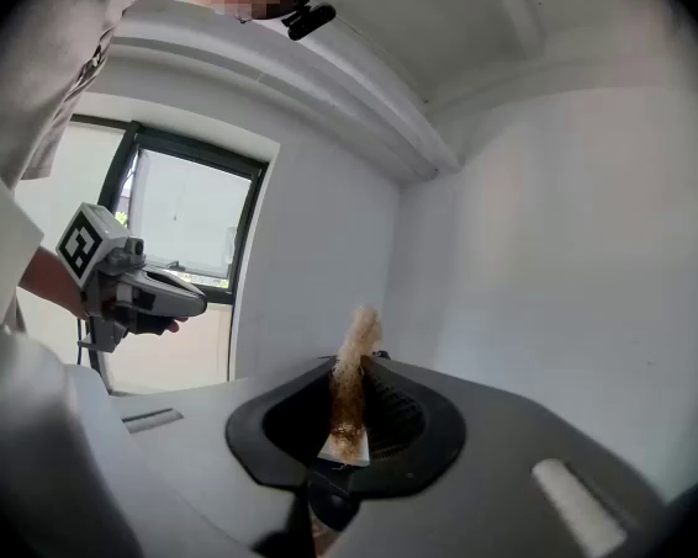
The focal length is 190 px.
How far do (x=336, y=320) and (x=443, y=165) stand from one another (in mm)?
1323

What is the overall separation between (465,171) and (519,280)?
30.88 inches

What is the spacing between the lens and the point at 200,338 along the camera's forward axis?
3.448ft

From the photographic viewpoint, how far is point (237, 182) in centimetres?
102.1

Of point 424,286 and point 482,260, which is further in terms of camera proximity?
point 424,286

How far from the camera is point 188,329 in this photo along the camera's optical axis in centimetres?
100.1

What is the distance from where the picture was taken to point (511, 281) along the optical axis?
30.28 inches

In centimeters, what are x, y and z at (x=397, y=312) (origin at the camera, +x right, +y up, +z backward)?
(37.0, -25.5, -139.0)

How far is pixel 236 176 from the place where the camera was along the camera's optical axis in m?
1.008

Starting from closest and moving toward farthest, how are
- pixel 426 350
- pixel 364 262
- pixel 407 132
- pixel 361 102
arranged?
1. pixel 361 102
2. pixel 407 132
3. pixel 426 350
4. pixel 364 262

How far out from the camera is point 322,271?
1135 mm

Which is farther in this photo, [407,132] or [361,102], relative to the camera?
[407,132]

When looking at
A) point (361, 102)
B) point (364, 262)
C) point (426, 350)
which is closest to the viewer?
point (361, 102)

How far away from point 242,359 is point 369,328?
1.049 meters

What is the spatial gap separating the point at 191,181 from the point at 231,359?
1097 millimetres

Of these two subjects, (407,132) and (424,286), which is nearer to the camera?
(407,132)

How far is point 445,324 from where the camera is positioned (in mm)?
1055

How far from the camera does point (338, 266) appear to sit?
1206mm

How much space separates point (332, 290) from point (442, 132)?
60.83 inches

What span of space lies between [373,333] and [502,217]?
3.749ft

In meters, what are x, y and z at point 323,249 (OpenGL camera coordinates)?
(-0.154, 0.180, -1.118)

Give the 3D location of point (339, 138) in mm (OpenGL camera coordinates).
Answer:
(-58, 907, -1021)

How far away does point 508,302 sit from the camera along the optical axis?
769 mm
